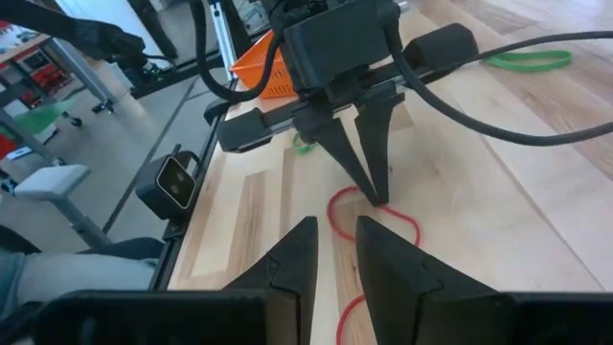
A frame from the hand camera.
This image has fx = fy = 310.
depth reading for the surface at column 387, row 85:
221 mm
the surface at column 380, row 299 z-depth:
81 mm
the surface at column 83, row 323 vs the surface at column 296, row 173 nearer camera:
The surface at column 83, row 323
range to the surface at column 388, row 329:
77 mm
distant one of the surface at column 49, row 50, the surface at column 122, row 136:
The surface at column 49, row 50
